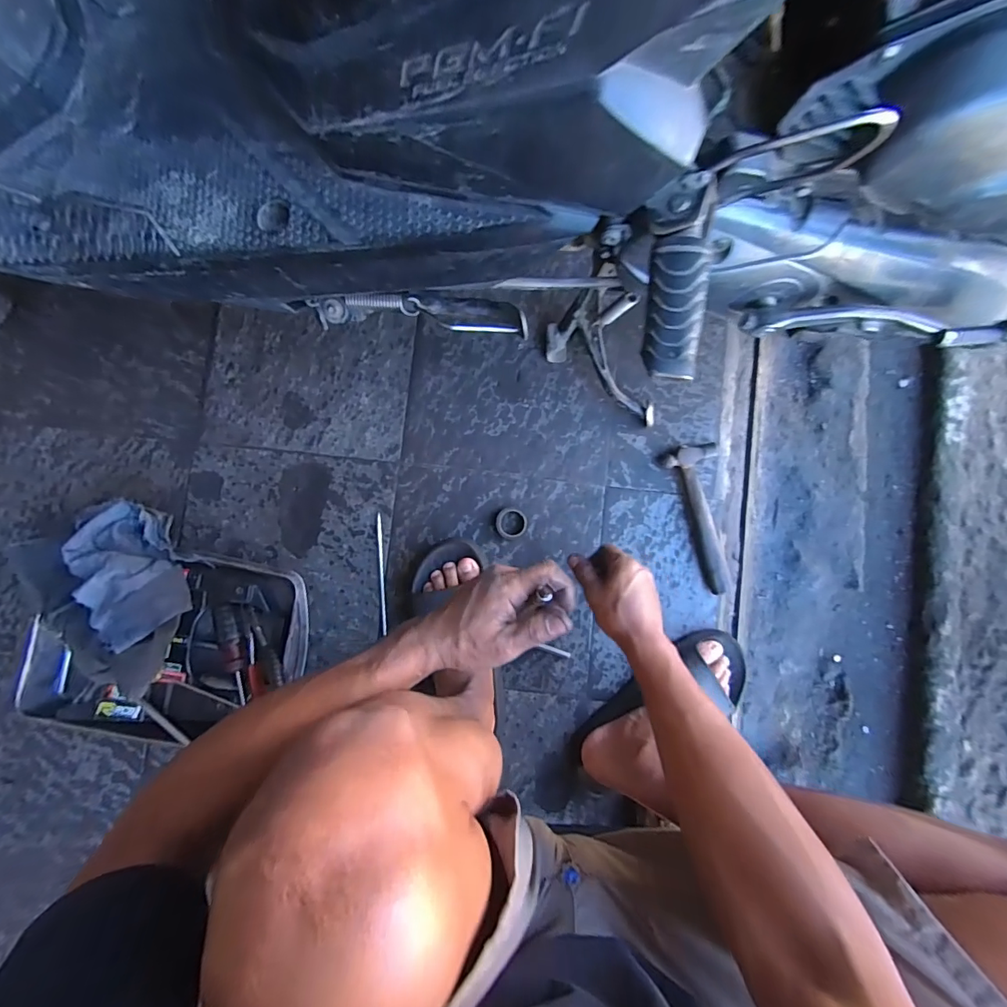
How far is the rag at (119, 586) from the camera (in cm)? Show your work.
Opposite edges: (107, 502), (143, 641)
Physical size parallel to the image plane ≈ 18.1 cm
Apparent size = √((143 − 107)² + (641 − 502)²) = 144 px
Focal length ≈ 450 px
Depth = focal length × physical size ÷ apparent size = 450 × 18.1 ÷ 144 = 56.6 cm
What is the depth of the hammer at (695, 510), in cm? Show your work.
Opposite edges: (696, 445), (713, 594)
Physical size parallel to the image plane ≈ 21.5 cm
Apparent size = √((713 − 696)² + (594 − 445)²) = 150 px
Depth = focal length × physical size ÷ apparent size = 450 × 21.5 ÷ 150 = 64.5 cm
